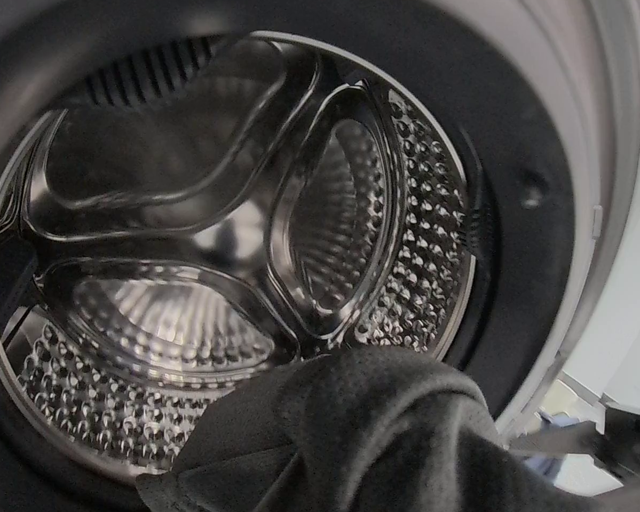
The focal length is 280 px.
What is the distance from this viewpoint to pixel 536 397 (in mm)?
189

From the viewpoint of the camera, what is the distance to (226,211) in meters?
0.306

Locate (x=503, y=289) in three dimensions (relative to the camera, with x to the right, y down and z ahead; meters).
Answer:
(0.116, 0.020, 0.153)

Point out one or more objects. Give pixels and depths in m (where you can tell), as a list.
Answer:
- bare steel drum (212, 292): 0.345 m
- garment (415, 484)

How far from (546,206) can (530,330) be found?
87mm

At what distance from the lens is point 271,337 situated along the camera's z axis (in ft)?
1.313

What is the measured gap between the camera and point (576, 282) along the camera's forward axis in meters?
0.113

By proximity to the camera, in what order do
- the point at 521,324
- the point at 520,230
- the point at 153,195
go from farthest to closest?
1. the point at 153,195
2. the point at 521,324
3. the point at 520,230

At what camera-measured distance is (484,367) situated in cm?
17.3

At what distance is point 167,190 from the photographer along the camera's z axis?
279mm

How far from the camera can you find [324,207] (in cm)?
36.3

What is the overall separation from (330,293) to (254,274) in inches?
4.61

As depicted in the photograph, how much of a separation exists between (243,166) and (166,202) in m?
0.091

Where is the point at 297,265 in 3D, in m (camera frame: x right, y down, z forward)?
(-0.031, 0.012, 0.376)

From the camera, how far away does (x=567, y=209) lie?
0.283 feet

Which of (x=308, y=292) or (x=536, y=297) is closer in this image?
(x=536, y=297)

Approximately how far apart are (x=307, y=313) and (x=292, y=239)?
120 mm

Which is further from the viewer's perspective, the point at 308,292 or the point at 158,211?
the point at 308,292
